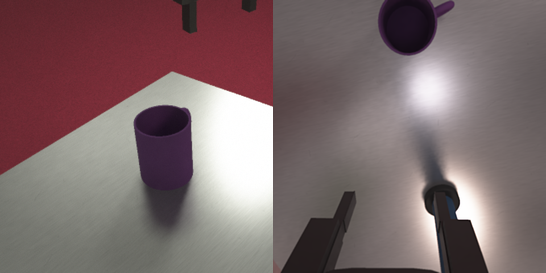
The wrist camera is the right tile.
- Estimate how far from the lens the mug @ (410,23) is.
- Estimated at 37.1cm.
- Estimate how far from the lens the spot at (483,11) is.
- Estimated at 36.7cm.
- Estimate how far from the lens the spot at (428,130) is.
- Estimated at 45.3cm.
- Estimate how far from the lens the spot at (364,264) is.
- Estimated at 61.1cm.
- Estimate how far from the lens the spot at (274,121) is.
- Estimated at 44.3cm.
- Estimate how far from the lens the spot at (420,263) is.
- Estimated at 61.1cm.
